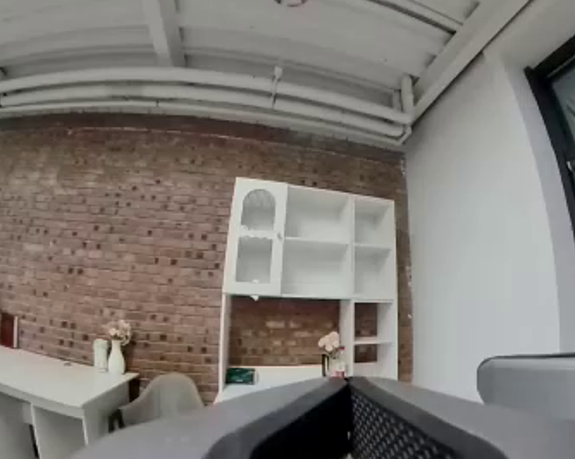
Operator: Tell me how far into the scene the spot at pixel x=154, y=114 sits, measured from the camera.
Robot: 2.02 metres.
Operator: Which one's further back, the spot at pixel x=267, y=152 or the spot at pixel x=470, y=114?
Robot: The spot at pixel x=267, y=152.
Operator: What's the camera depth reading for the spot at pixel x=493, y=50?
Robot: 1.15 metres.
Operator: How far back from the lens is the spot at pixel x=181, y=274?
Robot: 1.71 metres.
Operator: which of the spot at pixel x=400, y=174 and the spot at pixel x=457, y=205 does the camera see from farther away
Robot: The spot at pixel x=400, y=174.
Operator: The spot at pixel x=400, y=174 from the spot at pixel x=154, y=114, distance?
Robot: 2.14 metres.
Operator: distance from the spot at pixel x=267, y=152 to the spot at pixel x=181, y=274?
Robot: 1.09 metres.
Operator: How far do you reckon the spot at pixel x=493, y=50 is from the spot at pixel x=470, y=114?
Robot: 0.46 metres.
